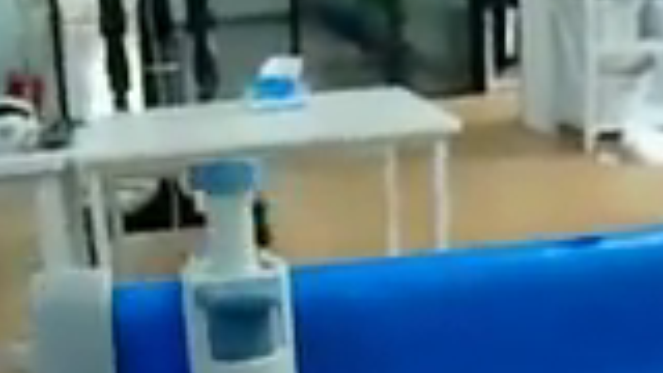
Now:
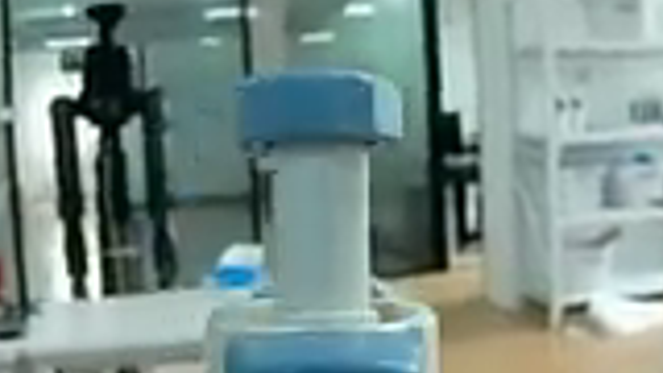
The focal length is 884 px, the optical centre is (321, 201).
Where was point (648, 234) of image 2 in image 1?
out of view
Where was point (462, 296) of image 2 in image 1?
[497, 118]
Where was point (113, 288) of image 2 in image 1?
[155, 101]
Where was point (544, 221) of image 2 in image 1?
[581, 47]
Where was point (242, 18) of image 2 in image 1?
out of view
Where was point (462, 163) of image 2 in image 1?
out of view
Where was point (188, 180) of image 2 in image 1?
out of view
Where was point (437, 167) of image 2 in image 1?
out of view
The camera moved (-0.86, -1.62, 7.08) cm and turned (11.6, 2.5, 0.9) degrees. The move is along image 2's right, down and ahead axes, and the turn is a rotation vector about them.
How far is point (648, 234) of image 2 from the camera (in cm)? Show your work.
Match in image 1: out of view, so can't triangulate
Depth by eye ≈ 454.2 cm
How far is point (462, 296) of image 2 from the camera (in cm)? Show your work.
Match in image 1: (497, 118)
Lens distortion: small
Corrected for the turn = (497, 118) rotated by (-11.6, -2.5, -0.9) degrees = (457, 295)
Parallax in x = 457 − 462 = -5 px, too small to triangulate
Depth by eye ≈ 524.0 cm
